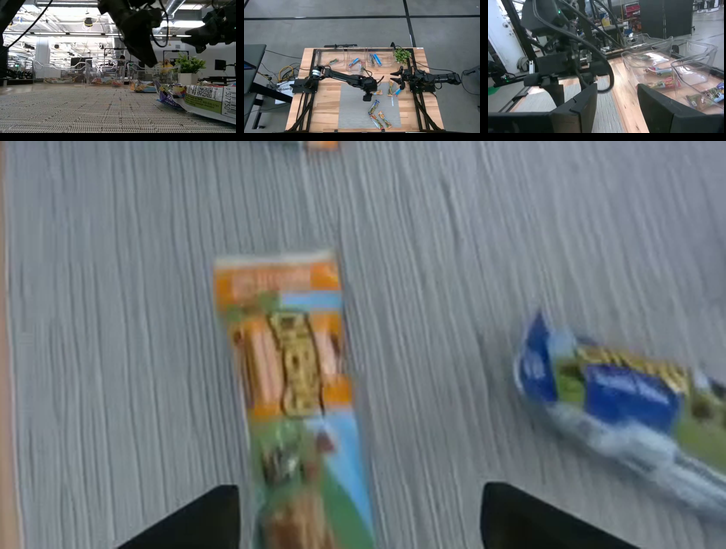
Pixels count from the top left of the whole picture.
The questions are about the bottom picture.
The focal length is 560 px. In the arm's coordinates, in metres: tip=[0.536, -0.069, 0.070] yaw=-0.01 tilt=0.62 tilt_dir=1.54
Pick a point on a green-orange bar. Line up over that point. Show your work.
Green-orange bar: at (303, 496)
Where the gripper would land: (349, 528)
Gap right in the image ~ -0.012 m
Gap up in the image ~ 0.008 m
Image right, in the arm's axes = (cos(yaw), sin(yaw)) = (cos(-0.01), sin(-0.01)) = (1.000, -0.010)
Image up, in the arm's axes = (-sin(yaw), cos(yaw)) = (0.010, 1.000)
Move = gap right * image right + gap up * image up = -0.012 * (1.000, -0.010) + 0.008 * (0.010, 1.000) = (-0.012, 0.008) m
Target = tip + move = (0.536, -0.069) + (-0.012, 0.008) = (0.524, -0.061) m
Distance to move = sqrt((-0.012)**2 + 0.008**2) = 0.014 m
Lined up before the move (within 0.02 m)? 0.014 < 0.02, so yes
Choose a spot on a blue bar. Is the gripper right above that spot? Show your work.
Blue bar: at (675, 425)
Where the gripper would land: (349, 528)
Gap right in the image ~ 0.088 m
Gap up in the image ~ 0.026 m
Image right, in the arm's axes = (cos(yaw), sin(yaw)) = (cos(-0.01), sin(-0.01)) = (1.000, -0.010)
Image up, in the arm's axes = (-sin(yaw), cos(yaw)) = (0.010, 1.000)
Move = gap right * image right + gap up * image up = 0.088 * (1.000, -0.010) + 0.026 * (0.010, 1.000) = (0.088, 0.025) m
Target = tip + move = (0.536, -0.069) + (0.088, 0.025) = (0.624, -0.044) m
Distance to move = sqrt(0.088**2 + 0.025**2) = 0.091 m
Lined up (within 0.02 m)? 0.091 >= 0.02, so no
